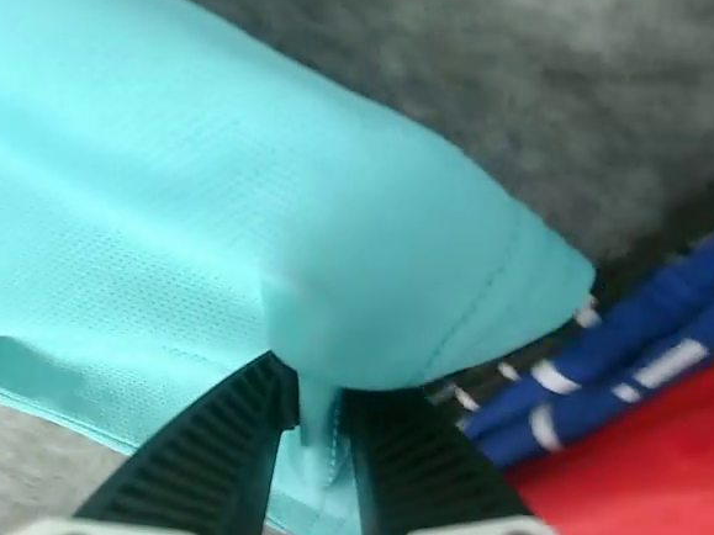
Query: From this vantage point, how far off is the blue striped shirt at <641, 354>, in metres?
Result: Approx. 0.105 metres
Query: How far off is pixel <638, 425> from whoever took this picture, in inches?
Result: Approx. 3.9 inches
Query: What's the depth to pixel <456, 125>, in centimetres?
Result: Approx. 10.9 centimetres
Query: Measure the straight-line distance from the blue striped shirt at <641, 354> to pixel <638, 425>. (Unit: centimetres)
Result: Approx. 1.3 centimetres
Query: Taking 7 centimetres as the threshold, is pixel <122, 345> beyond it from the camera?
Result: Yes
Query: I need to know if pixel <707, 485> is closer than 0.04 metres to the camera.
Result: No
